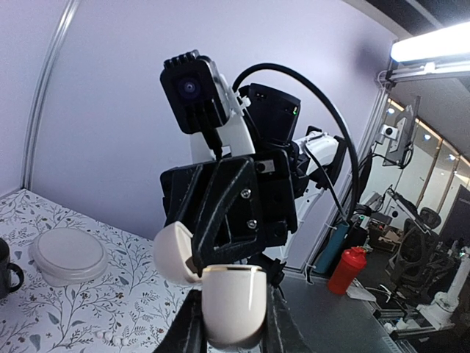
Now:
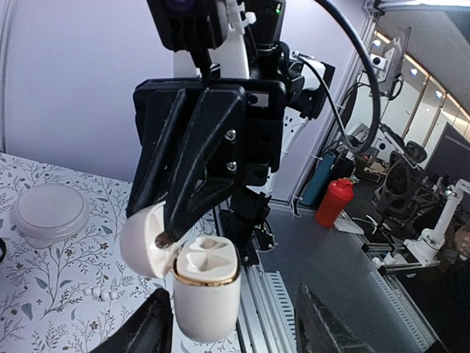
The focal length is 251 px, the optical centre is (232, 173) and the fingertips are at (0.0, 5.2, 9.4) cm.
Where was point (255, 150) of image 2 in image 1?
[272, 211]
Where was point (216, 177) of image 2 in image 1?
[239, 236]
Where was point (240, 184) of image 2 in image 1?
[262, 243]
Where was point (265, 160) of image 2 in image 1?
[282, 218]
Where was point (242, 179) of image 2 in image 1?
[264, 238]
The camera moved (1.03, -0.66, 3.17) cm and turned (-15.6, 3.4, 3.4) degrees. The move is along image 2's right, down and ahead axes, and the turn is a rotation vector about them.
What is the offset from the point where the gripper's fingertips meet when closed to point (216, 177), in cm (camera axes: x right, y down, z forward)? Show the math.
Same point in image 1: (239, 236)
Lens distortion: too large to triangulate
Estimated depth ~ 15.0 cm
Right of the camera = (x - centre x) * depth / focal length = (216 - 232) * 15.0 / 251 = -1.0 cm
Down from the camera = (y - centre y) * depth / focal length = (177 - 173) * 15.0 / 251 = 0.2 cm
Offset = (right, down, depth) - fingertips = (-1.0, 0.2, 15.0) - (0.0, 5.2, 9.4) = (-1.0, -5.0, 5.6) cm
Is that point where the fingertips would close? no
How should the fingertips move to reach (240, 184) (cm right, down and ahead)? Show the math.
Same point in image 1: (262, 243)
Lens distortion: too large to triangulate
Estimated depth ~ 16.2 cm
Right of the camera = (x - centre x) * depth / focal length = (240 - 232) * 16.2 / 251 = 0.5 cm
Down from the camera = (y - centre y) * depth / focal length = (184 - 173) * 16.2 / 251 = 0.7 cm
Offset = (right, down, depth) - fingertips = (0.5, 0.7, 16.2) - (0.0, 5.2, 9.4) = (0.5, -4.5, 6.8) cm
Is that point where the fingertips would close? no
